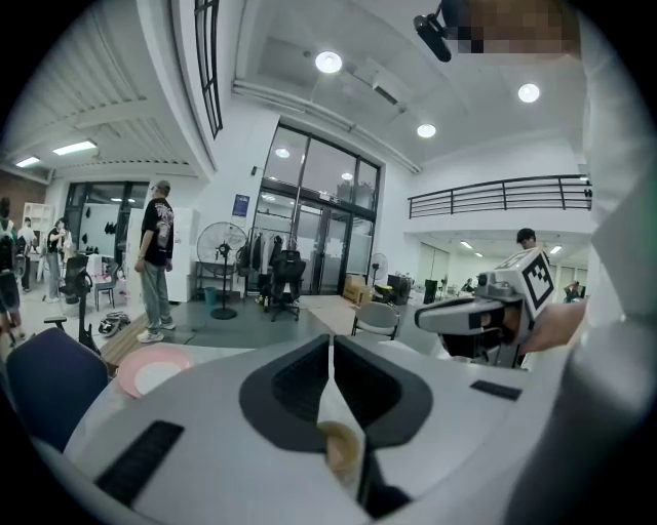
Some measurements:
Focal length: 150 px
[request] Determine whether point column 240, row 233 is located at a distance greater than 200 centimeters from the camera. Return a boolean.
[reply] true
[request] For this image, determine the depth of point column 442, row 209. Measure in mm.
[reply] 3999
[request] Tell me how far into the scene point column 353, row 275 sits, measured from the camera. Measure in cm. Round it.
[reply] 434
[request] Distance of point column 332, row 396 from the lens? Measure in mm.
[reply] 380
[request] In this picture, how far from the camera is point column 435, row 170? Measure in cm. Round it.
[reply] 424
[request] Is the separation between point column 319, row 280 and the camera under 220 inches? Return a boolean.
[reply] true
